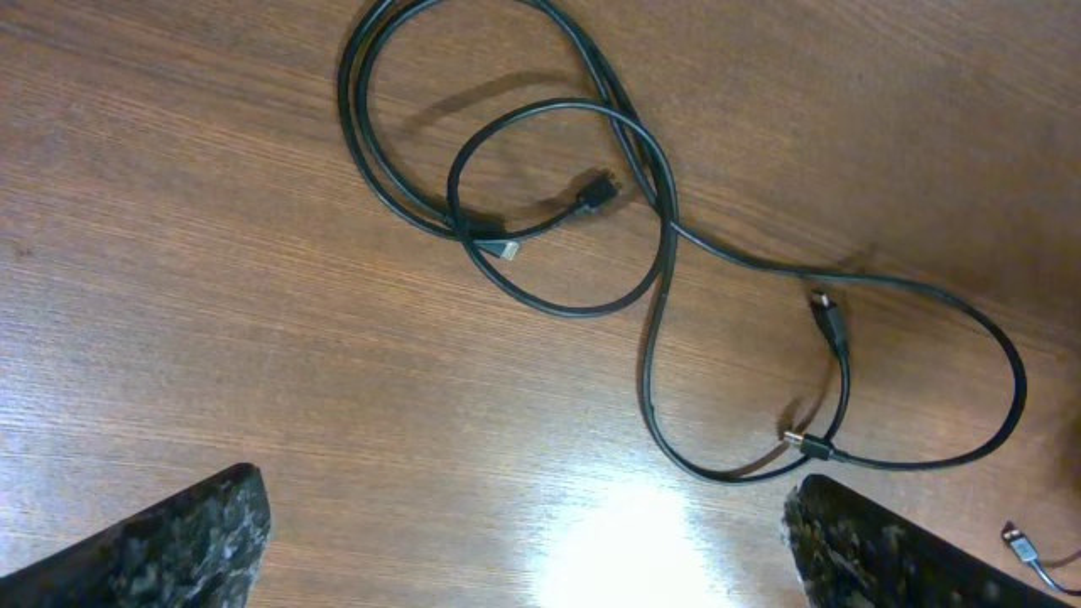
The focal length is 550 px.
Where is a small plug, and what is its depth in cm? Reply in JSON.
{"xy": [598, 193], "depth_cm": 32.8}
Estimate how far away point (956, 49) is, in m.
0.382
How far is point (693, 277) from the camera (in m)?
0.356
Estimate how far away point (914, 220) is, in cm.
39.4
